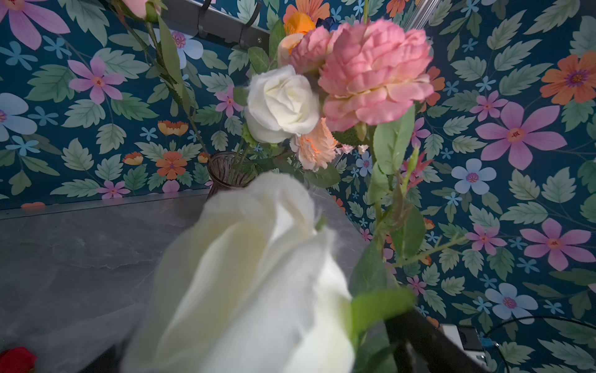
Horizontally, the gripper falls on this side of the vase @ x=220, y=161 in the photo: right
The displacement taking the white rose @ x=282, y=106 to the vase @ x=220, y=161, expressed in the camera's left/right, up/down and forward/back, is 121 millimeters left, 2 millimeters down and 254 millimeters forward.
